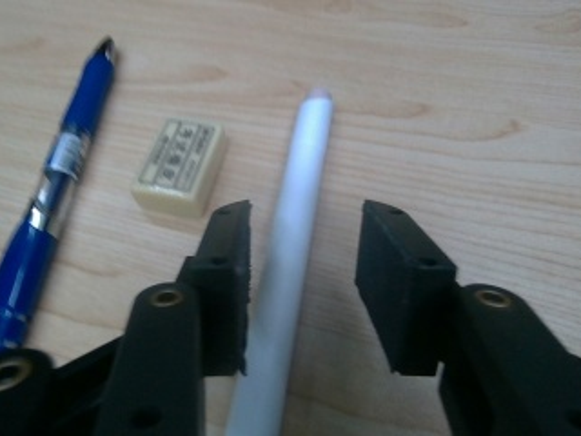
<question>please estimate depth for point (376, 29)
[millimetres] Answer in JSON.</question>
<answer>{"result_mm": 181}</answer>
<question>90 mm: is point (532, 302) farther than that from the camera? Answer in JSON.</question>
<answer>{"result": true}</answer>
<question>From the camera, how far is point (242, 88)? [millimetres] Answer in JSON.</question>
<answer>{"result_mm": 163}</answer>
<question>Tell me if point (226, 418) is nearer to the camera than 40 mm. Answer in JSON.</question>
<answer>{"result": false}</answer>
